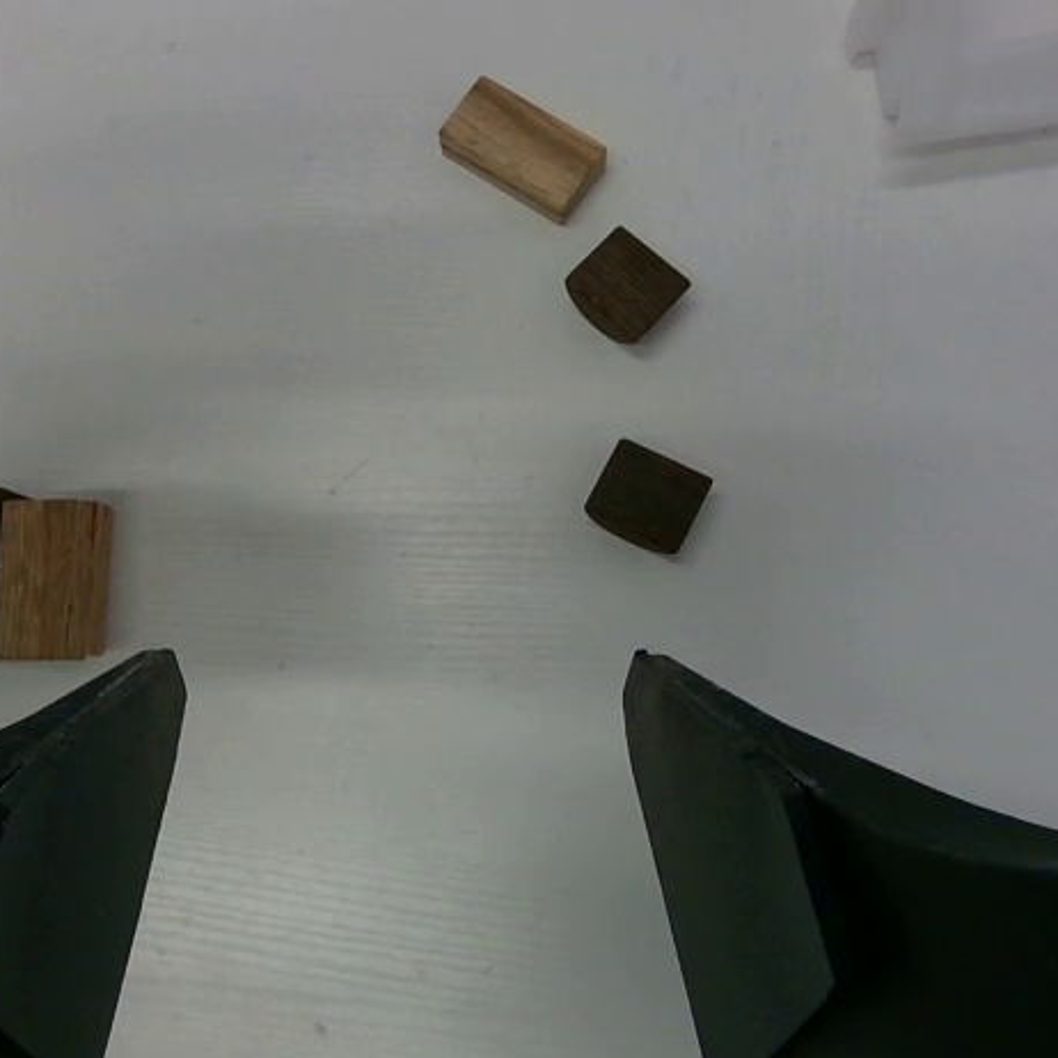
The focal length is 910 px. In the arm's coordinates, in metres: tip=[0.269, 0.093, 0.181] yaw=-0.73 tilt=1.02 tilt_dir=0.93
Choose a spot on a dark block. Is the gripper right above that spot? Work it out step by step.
Dark block: pixel (646, 498)
Going straight down, the gripper lands at: (475, 682)
Offset right in the image ≈ 0.061 m
Offset up in the image ≈ 0.062 m
Image right, in the arm's axes = (cos(yaw), sin(yaw)) = (cos(-0.73), sin(-0.73)) = (0.745, -0.667)
Image up, in the arm's axes = (-sin(yaw), cos(yaw)) = (0.667, 0.745)
Move = offset right * image right + offset up * image up = 0.061 * (0.745, -0.667) + 0.062 * (0.667, 0.745) = (0.087, 0.006) m
New position = tip + move = (0.269, 0.093) + (0.087, 0.006) = (0.356, 0.099) m
Length of the move = sqrt(0.087^2 + 0.006^2) = 0.087 m
Lined up (within 0.02 m)? 0.087 >= 0.02, so no
